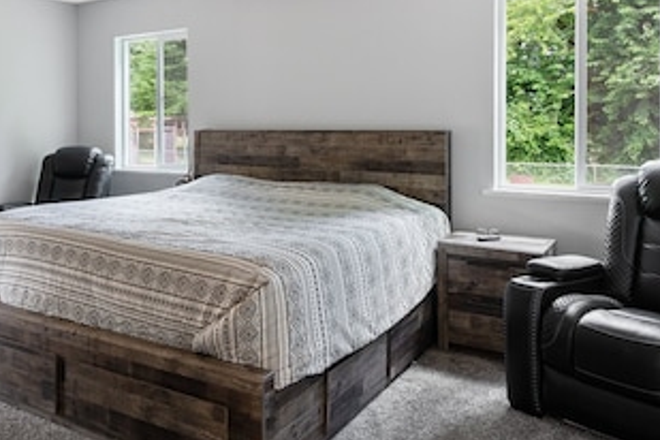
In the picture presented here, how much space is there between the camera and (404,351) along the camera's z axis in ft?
11.8

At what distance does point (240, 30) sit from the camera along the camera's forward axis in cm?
492

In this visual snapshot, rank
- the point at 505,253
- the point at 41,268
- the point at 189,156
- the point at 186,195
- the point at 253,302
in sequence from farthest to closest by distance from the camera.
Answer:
the point at 189,156
the point at 186,195
the point at 505,253
the point at 41,268
the point at 253,302

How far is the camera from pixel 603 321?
286 centimetres

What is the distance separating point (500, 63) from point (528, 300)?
172 cm

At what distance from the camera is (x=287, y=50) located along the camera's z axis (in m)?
4.74

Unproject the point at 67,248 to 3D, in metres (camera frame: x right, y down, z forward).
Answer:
(-1.19, 0.13, 2.82)

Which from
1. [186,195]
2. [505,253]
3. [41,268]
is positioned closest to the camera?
[41,268]

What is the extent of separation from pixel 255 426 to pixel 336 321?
58 centimetres

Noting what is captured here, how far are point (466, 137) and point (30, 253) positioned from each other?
2695 mm

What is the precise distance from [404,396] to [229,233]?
114 centimetres

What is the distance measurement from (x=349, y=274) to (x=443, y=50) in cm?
199

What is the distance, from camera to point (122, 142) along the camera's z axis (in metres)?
5.74

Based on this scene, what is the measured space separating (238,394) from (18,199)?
405 cm

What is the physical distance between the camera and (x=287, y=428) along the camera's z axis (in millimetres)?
2474

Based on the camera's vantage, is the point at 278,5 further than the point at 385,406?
Yes

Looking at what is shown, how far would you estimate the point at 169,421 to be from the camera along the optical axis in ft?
8.20

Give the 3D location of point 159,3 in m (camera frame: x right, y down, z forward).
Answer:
(-1.49, -1.89, 5.27)

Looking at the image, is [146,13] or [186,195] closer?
[186,195]

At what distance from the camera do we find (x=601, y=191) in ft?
13.0

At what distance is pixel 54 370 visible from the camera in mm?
2762

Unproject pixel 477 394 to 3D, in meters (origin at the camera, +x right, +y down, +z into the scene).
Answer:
(0.67, 0.81, 3.37)
